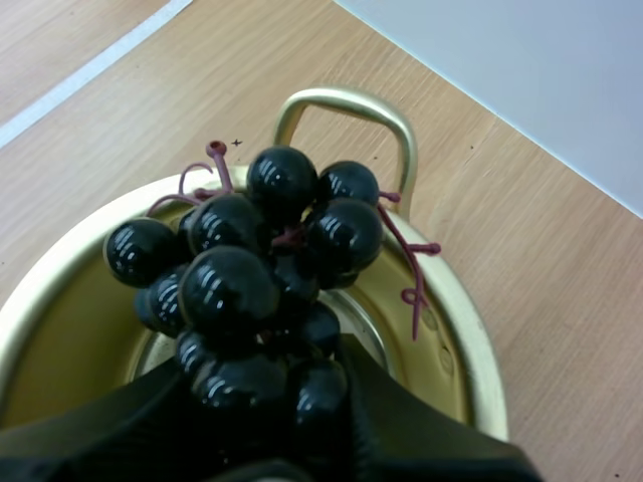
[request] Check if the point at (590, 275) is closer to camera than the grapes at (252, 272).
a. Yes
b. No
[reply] b
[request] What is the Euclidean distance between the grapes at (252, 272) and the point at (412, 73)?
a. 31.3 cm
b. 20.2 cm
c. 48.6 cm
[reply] b
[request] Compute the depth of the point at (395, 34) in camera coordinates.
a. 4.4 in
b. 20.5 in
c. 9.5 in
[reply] c
